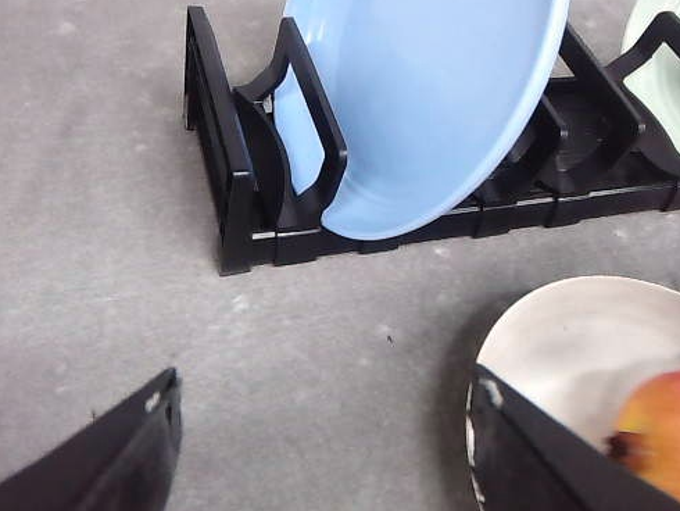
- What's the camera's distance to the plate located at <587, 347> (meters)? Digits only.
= 0.349
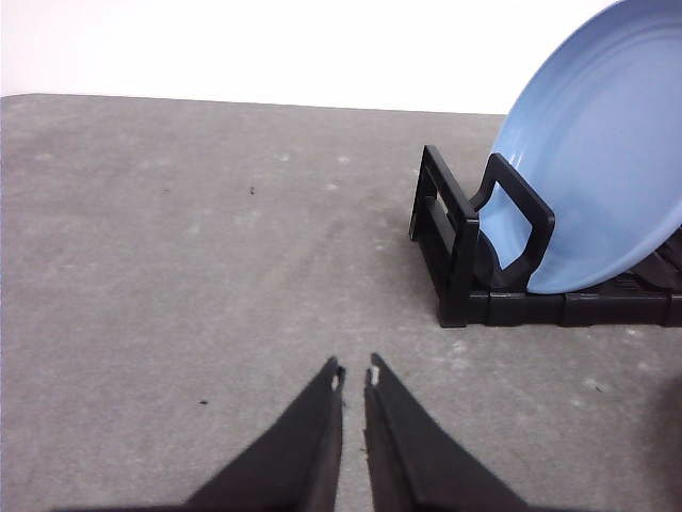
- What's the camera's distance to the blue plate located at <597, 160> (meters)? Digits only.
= 0.332
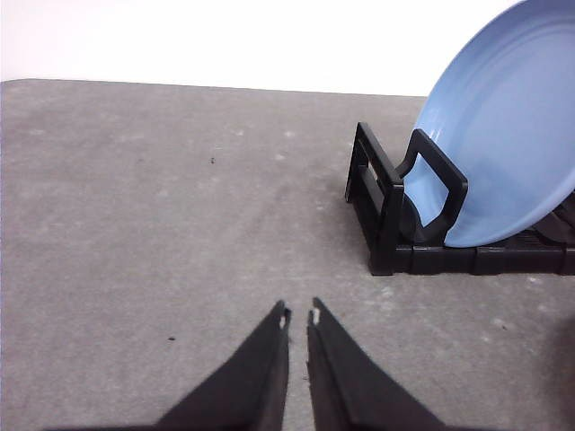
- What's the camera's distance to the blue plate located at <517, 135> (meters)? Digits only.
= 0.316
